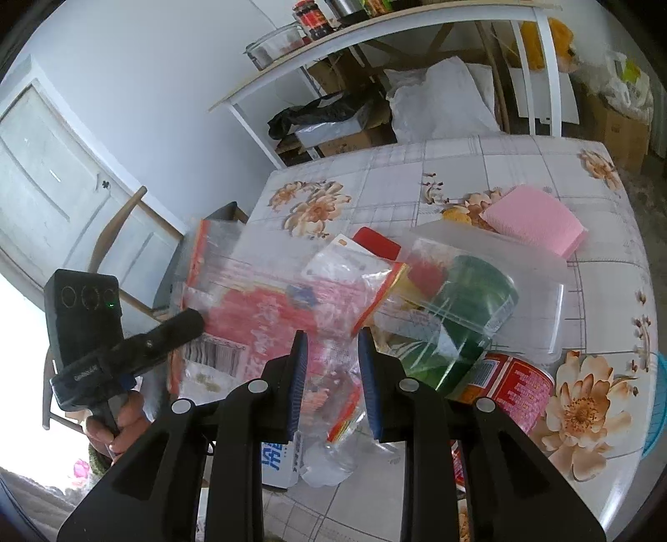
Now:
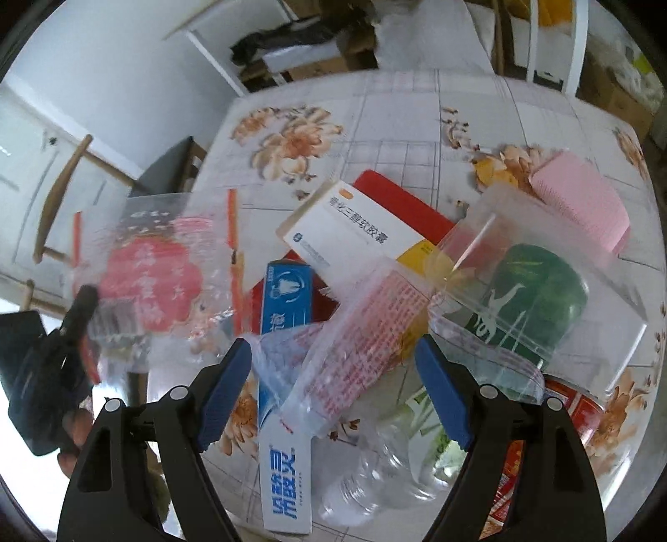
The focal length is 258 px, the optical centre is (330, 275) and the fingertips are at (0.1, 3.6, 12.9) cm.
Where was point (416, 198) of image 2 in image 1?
[394, 243]
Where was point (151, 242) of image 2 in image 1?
[209, 276]
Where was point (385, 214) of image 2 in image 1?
[368, 254]
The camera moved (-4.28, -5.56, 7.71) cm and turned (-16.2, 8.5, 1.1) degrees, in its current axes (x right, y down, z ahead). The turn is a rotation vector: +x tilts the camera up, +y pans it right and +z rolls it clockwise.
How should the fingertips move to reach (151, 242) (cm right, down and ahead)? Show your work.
Match in image 1: (209, 276)
Lens distortion: too large to triangulate
Depth by eye ≈ 14.0 cm
Right of the camera ≈ -11.9 cm
Down from the camera ≈ -2.2 cm
From the fingertips = (right, down, depth) - fingertips = (-11.9, -2.2, 14.0) - (0.1, 3.6, 12.9) = (-12.0, -5.8, 1.1) cm
Between the fingers? no
